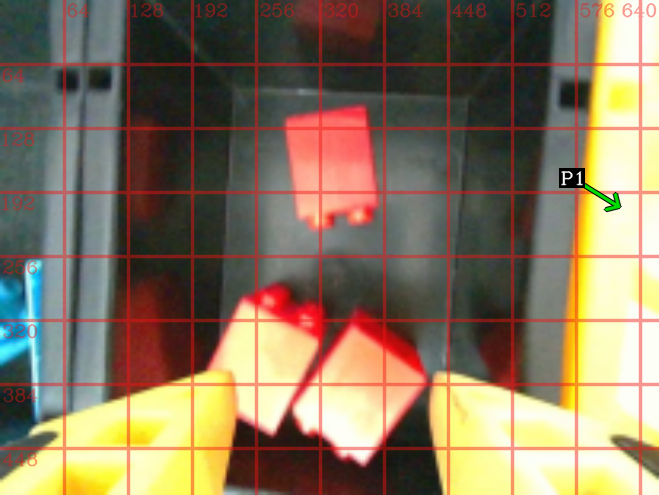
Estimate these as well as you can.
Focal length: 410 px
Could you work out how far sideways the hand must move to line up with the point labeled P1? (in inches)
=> Looks like 2.4 inches right.
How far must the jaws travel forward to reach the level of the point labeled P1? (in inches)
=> 0.5 inches forward.
